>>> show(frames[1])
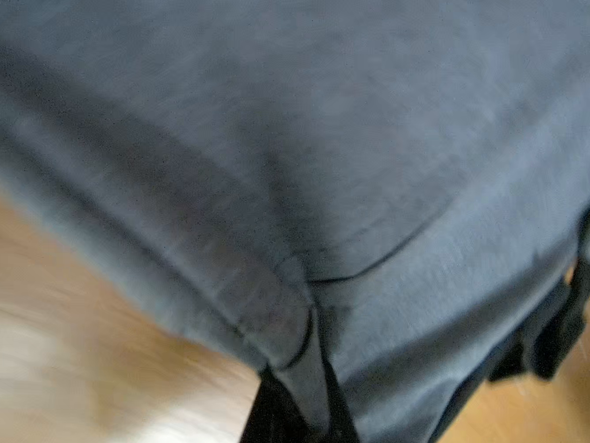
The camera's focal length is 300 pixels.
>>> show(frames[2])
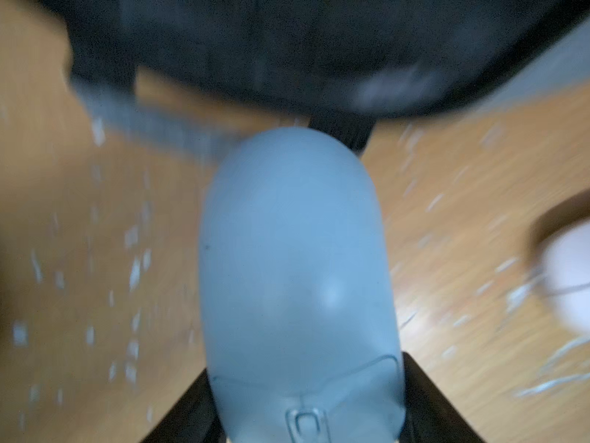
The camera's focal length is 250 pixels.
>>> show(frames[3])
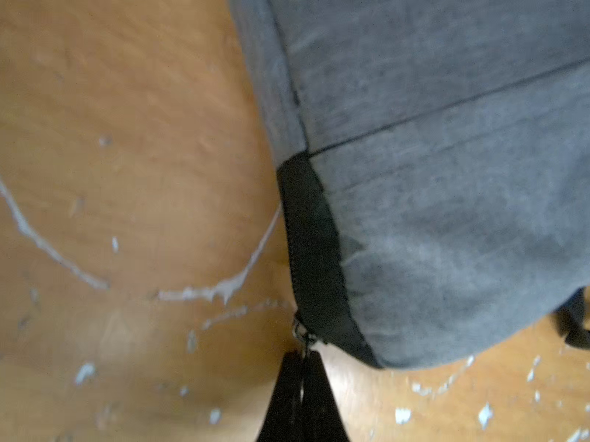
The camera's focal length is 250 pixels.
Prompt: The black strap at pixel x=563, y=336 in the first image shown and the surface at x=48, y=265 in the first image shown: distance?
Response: 0.255 metres

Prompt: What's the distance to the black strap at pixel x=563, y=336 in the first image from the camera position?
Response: 0.186 metres

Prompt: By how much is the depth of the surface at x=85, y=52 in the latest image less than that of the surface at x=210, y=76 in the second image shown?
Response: 0.066 metres

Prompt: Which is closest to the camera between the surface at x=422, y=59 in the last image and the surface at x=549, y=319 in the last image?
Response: The surface at x=422, y=59 in the last image

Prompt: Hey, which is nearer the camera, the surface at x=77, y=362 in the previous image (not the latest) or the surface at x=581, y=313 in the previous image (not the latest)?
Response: The surface at x=581, y=313 in the previous image (not the latest)

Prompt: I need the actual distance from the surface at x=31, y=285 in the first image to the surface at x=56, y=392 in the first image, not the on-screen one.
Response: 0.031 metres

